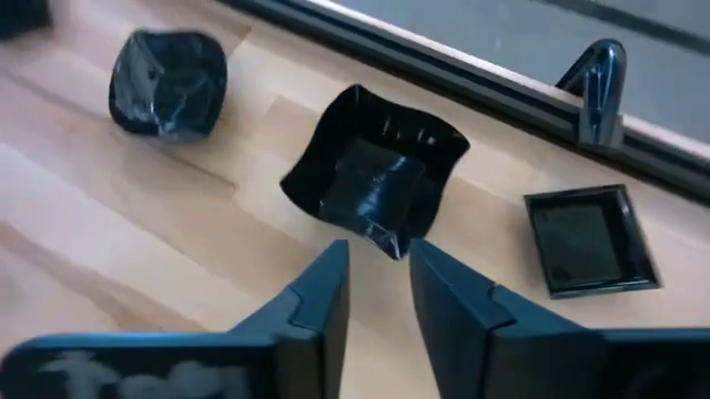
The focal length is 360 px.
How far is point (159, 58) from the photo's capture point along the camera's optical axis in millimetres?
260

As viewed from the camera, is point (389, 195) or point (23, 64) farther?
point (23, 64)

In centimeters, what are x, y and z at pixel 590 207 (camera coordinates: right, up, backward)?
(14.9, -0.7, -22.5)

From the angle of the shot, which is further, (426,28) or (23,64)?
(426,28)

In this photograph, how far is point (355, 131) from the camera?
0.813 ft

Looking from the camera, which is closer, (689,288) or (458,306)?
(458,306)

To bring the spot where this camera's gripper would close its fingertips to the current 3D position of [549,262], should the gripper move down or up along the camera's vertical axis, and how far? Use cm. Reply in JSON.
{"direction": "down", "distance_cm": 2.1}

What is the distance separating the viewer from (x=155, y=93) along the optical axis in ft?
0.853

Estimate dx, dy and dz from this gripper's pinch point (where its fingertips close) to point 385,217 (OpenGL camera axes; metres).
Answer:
(0.010, 0.005, -0.124)

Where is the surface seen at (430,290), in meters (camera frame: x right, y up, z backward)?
(0.018, -0.022, -0.085)

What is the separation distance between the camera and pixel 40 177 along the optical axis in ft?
0.854

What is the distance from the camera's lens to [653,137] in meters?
0.223

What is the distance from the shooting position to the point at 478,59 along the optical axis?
0.843 feet

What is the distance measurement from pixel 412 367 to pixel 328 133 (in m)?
0.150

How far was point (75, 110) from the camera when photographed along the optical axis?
27.7 centimetres

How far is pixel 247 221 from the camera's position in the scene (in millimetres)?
240

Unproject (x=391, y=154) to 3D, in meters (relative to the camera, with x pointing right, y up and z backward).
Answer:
(0.026, 0.029, -0.249)

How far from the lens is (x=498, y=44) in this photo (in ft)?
4.245

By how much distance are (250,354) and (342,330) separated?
5.5 cm

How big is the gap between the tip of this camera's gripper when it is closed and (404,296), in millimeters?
119

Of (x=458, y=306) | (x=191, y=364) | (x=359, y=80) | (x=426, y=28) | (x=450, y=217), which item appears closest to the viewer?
(x=191, y=364)

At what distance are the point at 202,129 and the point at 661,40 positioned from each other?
5.418ft

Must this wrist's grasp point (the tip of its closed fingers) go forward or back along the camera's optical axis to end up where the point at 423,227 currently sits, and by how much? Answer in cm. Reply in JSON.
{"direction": "forward", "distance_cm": 11.9}

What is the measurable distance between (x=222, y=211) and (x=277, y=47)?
136mm

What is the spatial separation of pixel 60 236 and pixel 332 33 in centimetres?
23.9

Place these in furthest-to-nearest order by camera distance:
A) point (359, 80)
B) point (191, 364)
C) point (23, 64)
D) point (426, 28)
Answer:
point (426, 28), point (23, 64), point (359, 80), point (191, 364)

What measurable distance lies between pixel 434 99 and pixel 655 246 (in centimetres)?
16.7
